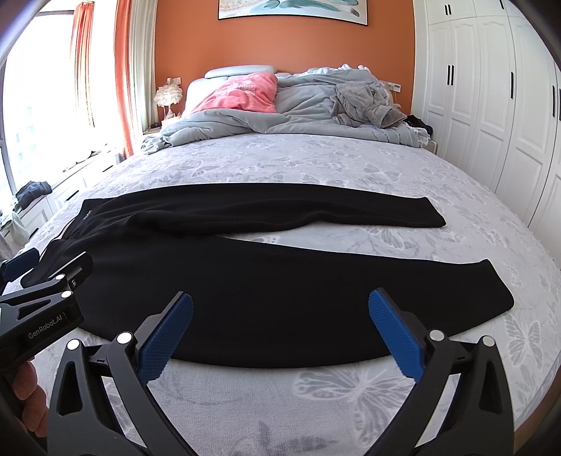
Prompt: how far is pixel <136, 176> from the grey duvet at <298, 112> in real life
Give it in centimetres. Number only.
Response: 102.0

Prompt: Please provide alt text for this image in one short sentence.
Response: Black trousers are laid flat in a bedroom with an orange wall and white wardrobes.

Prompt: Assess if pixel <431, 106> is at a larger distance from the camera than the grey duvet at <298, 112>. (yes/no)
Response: yes

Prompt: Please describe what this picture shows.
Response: A pair of black trousers lies spread out on a pale patterned bed in a bedroom, with gripper parts visible in the foreground and rumpled bedding at the far end.

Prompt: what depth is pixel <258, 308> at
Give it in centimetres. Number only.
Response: 23.1

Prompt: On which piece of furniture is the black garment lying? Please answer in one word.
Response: Bed

